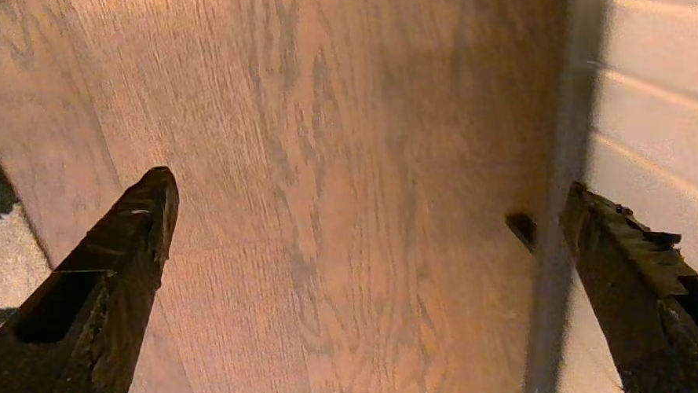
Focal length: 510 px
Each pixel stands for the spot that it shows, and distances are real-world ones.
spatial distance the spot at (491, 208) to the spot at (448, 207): 4.6 centimetres
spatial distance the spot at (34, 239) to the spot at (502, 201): 44.3 centimetres
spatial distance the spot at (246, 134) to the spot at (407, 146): 14.5 centimetres
